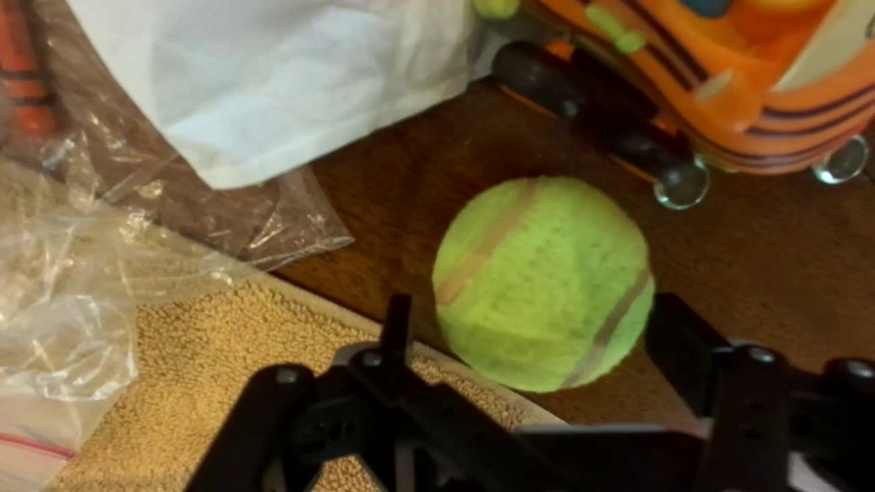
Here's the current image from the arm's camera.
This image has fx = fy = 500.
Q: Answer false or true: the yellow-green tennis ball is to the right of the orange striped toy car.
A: false
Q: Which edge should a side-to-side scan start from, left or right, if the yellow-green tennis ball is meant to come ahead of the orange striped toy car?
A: left
